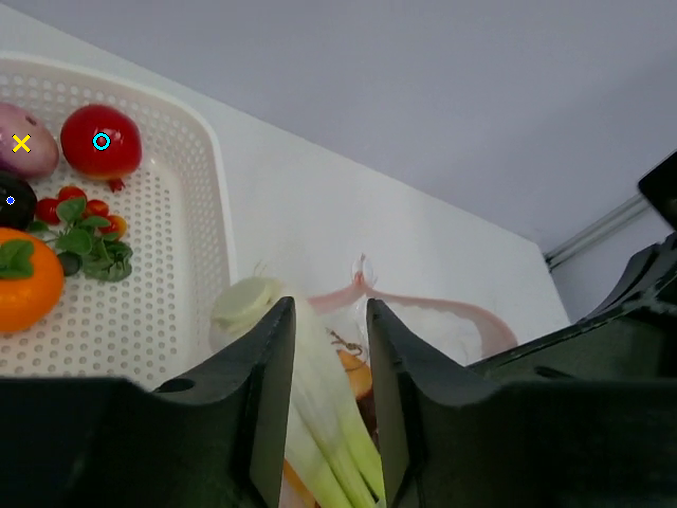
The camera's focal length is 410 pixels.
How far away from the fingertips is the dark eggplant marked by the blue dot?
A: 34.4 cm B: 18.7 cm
A
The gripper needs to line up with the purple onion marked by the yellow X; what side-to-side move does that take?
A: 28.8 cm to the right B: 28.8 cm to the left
B
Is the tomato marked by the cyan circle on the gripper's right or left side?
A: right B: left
B
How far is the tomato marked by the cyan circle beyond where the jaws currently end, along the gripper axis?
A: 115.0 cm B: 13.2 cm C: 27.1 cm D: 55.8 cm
C
